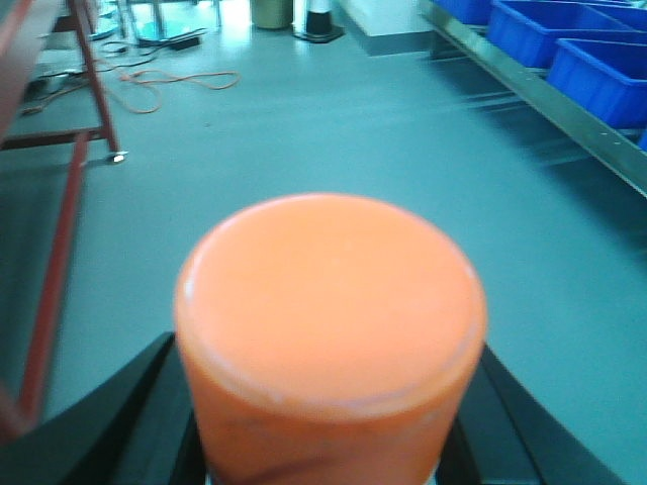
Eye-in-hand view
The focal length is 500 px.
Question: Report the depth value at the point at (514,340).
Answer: 1.39 metres

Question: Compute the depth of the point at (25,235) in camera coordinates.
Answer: 1.61 metres

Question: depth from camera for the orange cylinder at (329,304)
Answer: 0.08 metres

